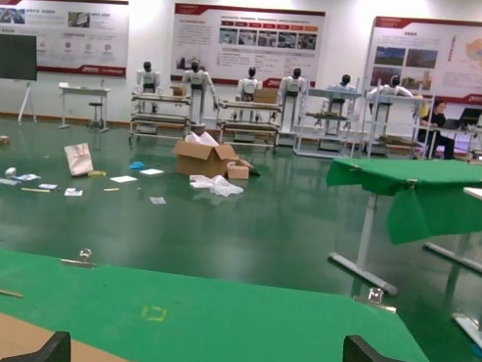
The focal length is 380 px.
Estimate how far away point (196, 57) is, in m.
7.081
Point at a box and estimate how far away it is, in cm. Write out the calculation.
Location: (197, 159)
Edge pixels: (177, 157), (227, 162)
Size in pixels = sqrt((227 - 177)**2 + (162 - 157)**2) = 50 px
Real size ~ 59.5 cm
Distance = focal length * real size / size in pixels = 380 * 59.5 / 50 = 452.2 cm
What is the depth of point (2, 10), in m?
7.272
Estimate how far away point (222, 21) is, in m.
6.827
